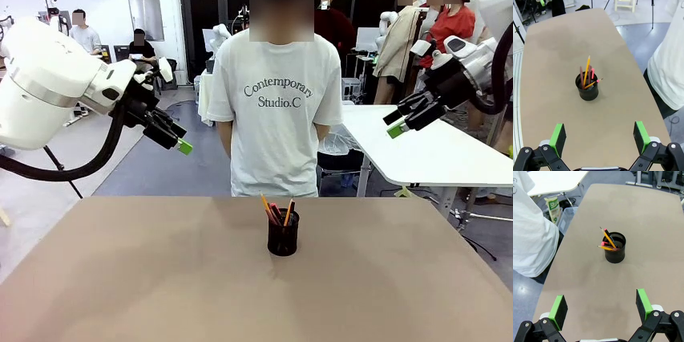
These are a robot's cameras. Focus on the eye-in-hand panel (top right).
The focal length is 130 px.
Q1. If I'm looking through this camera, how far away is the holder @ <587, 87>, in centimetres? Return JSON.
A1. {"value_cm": 50.2}

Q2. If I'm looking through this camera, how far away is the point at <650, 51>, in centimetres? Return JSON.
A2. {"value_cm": 193.9}

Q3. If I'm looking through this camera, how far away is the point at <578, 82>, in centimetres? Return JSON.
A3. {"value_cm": 48.4}

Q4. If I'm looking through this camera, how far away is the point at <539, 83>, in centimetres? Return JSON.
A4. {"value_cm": 58.5}

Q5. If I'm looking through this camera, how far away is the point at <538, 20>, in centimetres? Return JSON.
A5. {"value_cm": 243.4}

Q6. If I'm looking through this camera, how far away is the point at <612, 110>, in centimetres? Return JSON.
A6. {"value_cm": 51.5}

